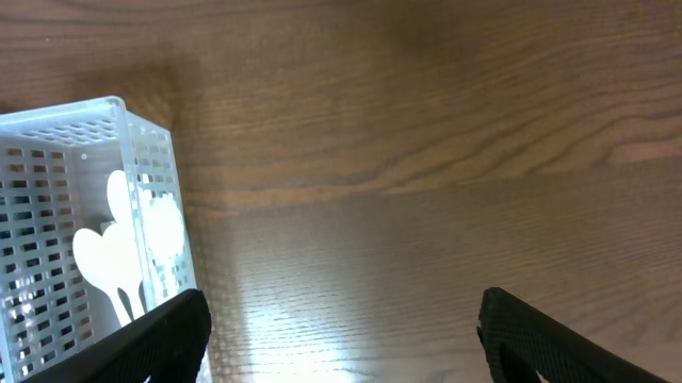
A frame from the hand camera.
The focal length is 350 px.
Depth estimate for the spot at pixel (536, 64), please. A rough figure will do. roughly 33 centimeters
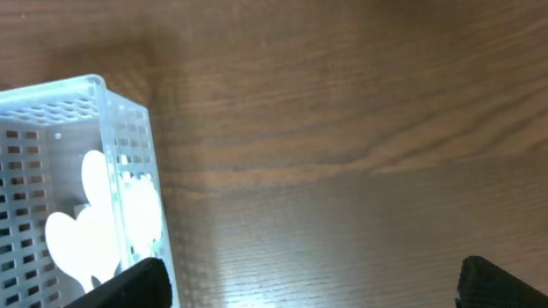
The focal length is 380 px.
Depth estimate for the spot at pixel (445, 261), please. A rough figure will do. roughly 33 centimeters
